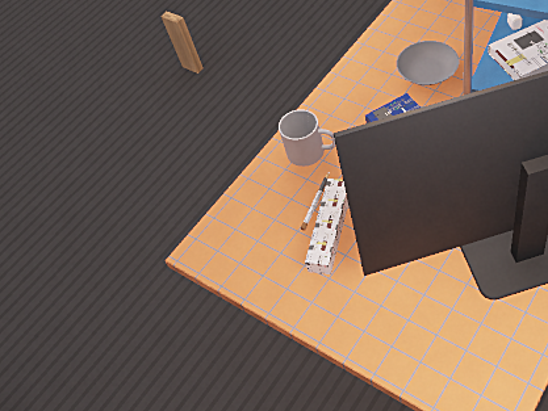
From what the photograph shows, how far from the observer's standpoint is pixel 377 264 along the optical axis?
1186 millimetres

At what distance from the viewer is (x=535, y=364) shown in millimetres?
1134

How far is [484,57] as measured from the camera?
1536 mm

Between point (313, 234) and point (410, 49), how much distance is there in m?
0.55

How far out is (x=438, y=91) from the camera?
1.53m

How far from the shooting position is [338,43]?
2832 millimetres

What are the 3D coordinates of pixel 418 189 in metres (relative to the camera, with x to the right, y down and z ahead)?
(0.221, -0.024, 1.039)

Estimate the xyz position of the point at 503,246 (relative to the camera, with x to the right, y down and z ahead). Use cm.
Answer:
(43.0, 7.7, 126.1)

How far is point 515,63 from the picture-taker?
1.47 metres

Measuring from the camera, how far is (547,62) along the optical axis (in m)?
1.45

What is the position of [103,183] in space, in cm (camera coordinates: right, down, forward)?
(-61.8, -8.5, 264.8)

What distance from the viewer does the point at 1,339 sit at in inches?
92.40

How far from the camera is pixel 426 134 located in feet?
3.09
